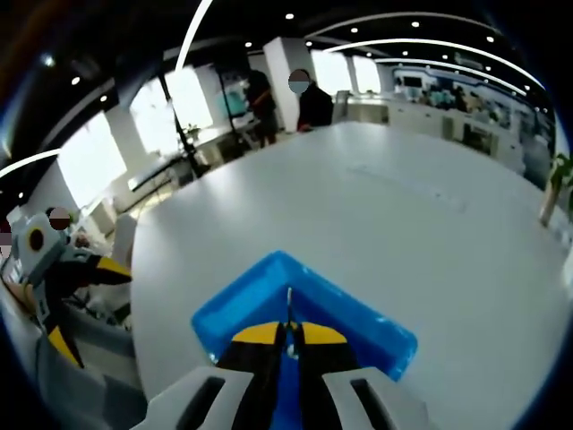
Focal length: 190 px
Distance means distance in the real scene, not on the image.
distance the spot at pixel (360, 170) to the spot at pixel (241, 72) = 169.6 cm.
the spot at pixel (241, 72) z distance from camera = 129.0 cm.
viewer distance to the spot at pixel (312, 170) = 48.8 cm.
the spot at pixel (219, 216) distance from lens = 40.7 cm.
the spot at pixel (326, 200) distance to camera = 36.8 cm.
the spot at pixel (406, 85) depth from viewpoint = 301.8 cm.
camera depth of the spot at pixel (360, 170) = 44.1 cm.
